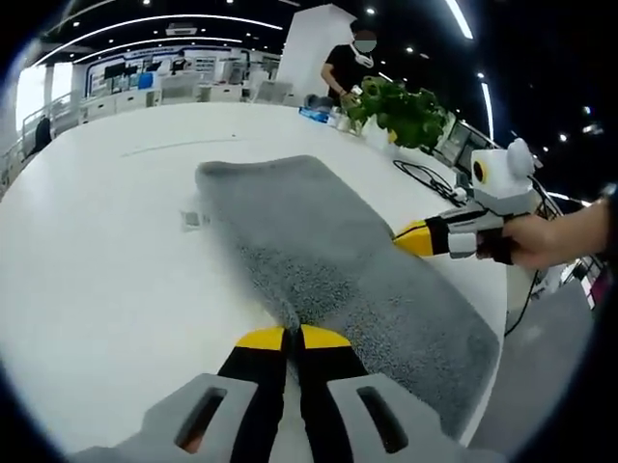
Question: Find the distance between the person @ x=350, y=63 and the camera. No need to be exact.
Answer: 109 cm

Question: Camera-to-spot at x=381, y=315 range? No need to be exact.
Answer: 13 cm

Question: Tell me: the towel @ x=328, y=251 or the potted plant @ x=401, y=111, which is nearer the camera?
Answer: the towel

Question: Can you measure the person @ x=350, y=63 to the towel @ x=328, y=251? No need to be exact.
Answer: 162 cm

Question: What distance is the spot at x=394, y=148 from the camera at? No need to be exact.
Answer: 63 cm

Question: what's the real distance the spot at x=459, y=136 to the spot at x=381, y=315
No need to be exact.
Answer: 731 cm

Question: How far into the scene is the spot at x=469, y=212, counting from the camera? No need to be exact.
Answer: 18 cm

